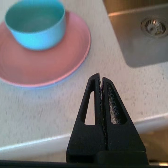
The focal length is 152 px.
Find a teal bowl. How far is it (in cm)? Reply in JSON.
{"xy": [35, 23], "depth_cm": 32.9}
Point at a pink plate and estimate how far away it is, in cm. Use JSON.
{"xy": [16, 67], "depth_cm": 28.2}
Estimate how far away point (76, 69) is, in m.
0.253
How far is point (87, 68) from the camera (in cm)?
28.8
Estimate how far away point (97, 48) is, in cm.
30.6
